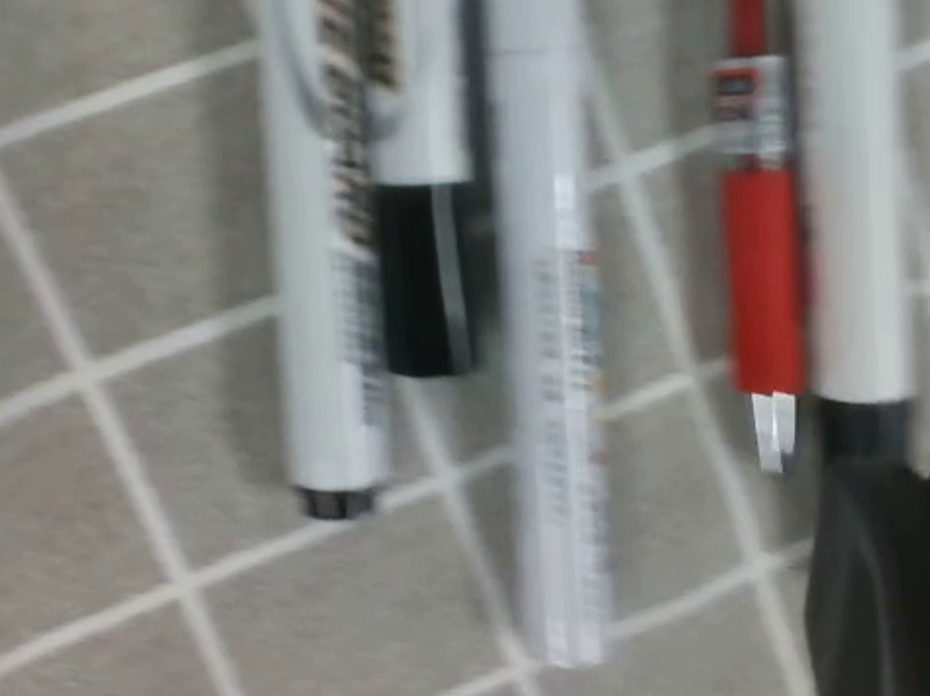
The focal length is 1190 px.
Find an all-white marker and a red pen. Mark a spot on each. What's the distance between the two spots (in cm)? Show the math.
All-white marker: at (554, 363), depth ≈ 19.5 cm
Red pen: at (754, 167), depth ≈ 19.9 cm
Offset in the image plane ≈ 4.7 cm
Depth offset = 19.9 - 19.5 = 0.4 cm
Straight-line distance = √(offset in the image plane² + depth offset²) = √(4.7² + 0.4²) = 4.7 cm
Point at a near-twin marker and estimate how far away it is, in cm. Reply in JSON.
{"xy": [426, 108], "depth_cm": 18.4}
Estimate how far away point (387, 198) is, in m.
0.187
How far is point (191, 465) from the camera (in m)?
0.200
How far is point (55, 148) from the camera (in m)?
0.189
